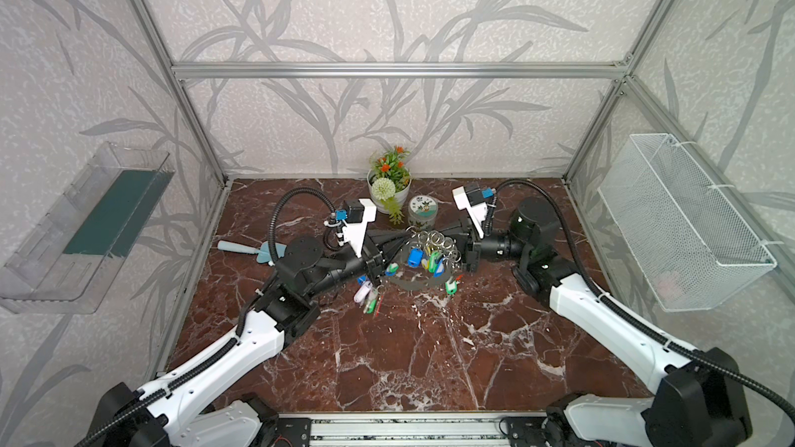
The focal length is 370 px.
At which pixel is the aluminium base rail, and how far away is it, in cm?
(355, 439), 75.9 cm
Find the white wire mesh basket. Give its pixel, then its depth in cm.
(687, 264), 78.4 cm
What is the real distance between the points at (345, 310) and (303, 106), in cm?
59.5
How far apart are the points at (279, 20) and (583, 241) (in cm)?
102.9
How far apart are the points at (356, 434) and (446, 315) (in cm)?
34.0
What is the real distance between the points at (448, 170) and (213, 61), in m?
0.788
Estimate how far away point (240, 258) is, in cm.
103.8
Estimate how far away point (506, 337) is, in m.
0.891
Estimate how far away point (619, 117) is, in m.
1.044
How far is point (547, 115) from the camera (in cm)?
112.0
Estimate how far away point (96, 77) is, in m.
0.745
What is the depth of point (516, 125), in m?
1.142
